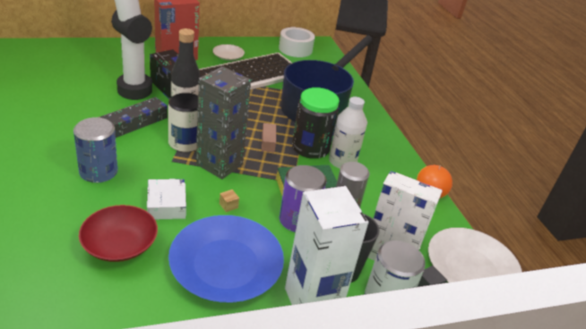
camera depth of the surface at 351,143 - 115cm
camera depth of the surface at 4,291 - 83cm
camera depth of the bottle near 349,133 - 113cm
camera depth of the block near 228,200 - 102cm
